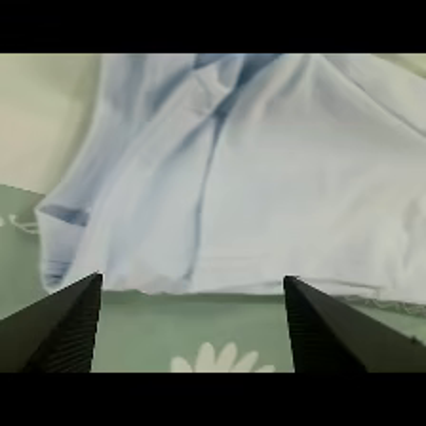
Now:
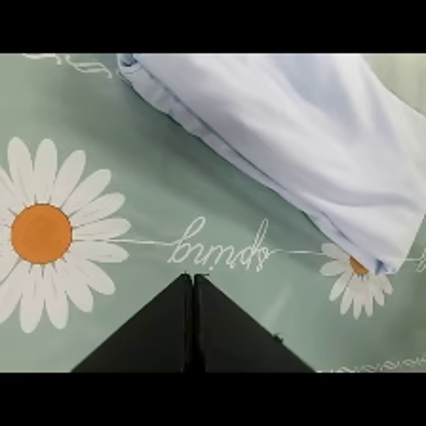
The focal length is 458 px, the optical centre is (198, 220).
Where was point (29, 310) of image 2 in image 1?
out of view
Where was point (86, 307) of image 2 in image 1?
out of view
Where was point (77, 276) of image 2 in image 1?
out of view
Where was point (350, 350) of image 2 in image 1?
out of view
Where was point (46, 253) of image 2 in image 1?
out of view
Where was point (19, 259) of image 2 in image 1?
out of view
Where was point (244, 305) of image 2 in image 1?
out of view
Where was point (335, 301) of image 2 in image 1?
out of view
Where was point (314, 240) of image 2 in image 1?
out of view
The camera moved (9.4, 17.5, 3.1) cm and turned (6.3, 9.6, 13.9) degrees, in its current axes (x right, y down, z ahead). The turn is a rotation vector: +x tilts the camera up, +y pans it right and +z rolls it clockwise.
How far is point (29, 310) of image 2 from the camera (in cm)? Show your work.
Match in image 1: out of view, so can't triangulate
Depth by eye ≈ 28.2 cm
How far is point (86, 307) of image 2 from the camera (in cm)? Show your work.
Match in image 1: out of view, so can't triangulate
Depth by eye ≈ 30.2 cm
